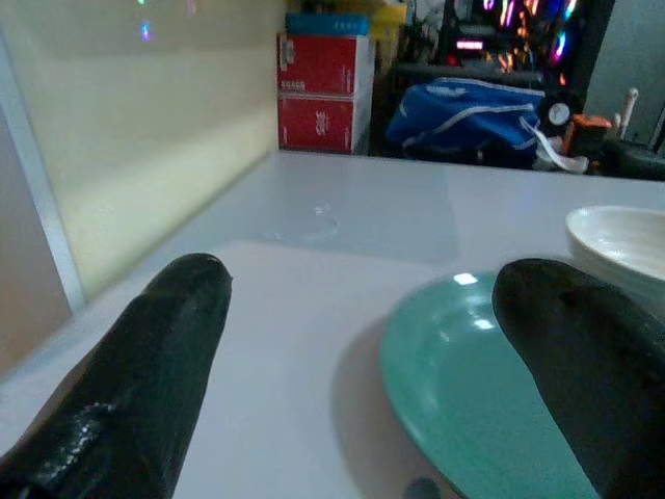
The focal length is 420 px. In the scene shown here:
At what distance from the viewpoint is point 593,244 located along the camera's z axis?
39.7 cm

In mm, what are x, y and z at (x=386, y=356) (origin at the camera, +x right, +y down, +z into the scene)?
(34, 70, 267)

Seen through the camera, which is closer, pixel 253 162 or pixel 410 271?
pixel 410 271

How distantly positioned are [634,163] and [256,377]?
2.642 feet

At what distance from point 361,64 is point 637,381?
828mm

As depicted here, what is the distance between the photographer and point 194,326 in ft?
0.26

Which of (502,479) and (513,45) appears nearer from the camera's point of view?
(502,479)

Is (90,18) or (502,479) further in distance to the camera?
(90,18)

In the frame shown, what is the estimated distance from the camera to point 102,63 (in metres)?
0.36

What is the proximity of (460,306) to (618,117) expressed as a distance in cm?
108.1

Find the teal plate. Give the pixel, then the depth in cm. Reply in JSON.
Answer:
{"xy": [468, 385], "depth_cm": 27.5}

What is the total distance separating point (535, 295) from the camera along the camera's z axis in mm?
84

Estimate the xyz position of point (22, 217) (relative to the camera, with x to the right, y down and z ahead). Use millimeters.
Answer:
(-231, -21, 312)

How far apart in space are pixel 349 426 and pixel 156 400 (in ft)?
0.67

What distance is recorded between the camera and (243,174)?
686 mm

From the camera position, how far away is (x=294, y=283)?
0.39 meters

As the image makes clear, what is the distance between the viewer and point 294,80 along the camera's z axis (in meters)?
0.77

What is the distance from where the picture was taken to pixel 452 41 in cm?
114.6
